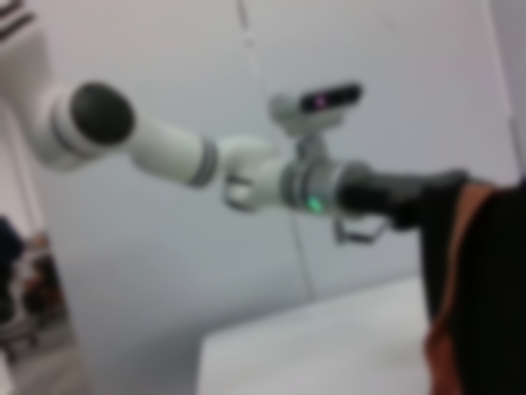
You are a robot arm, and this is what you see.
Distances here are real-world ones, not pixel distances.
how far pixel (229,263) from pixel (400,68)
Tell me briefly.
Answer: Looks like 43.8 cm.
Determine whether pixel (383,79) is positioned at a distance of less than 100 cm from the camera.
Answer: Yes
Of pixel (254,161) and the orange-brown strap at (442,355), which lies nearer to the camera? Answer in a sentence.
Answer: The orange-brown strap at (442,355) is in front.
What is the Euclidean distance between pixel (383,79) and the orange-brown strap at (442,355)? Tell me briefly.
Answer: Around 57.6 cm.
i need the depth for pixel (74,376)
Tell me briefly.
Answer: Around 273.3 cm.
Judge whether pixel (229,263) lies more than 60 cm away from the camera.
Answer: Yes
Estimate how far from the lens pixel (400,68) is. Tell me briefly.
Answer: 84.3 cm or so.
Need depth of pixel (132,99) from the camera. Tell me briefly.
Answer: 81.5 cm from the camera.
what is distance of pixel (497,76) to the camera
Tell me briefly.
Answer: Looks like 85.7 cm.
